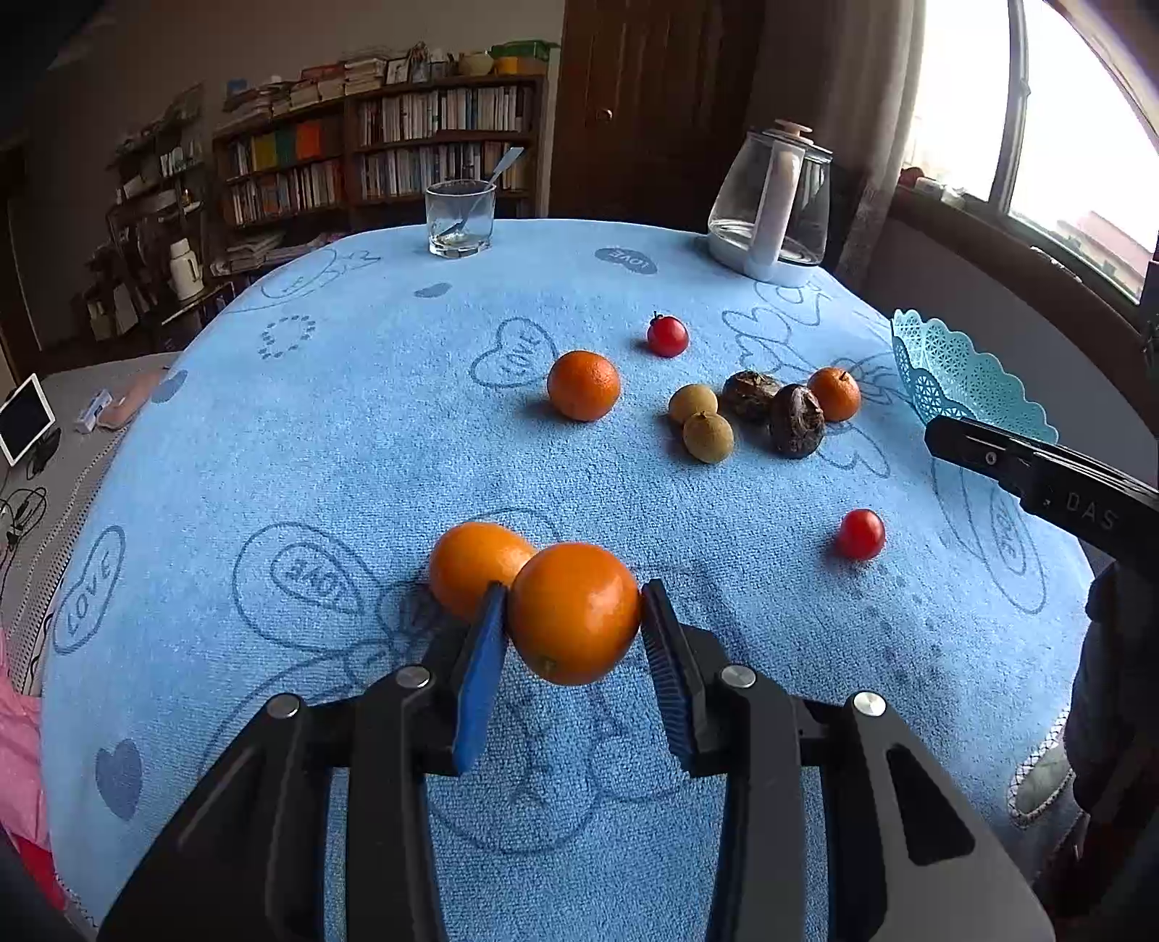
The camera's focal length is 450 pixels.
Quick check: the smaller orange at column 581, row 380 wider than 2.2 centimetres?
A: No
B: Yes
B
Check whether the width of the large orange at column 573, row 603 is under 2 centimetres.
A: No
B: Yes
A
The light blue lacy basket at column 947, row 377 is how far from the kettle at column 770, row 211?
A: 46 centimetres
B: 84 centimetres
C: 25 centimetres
C
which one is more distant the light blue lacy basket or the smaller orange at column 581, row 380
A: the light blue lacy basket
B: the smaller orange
A
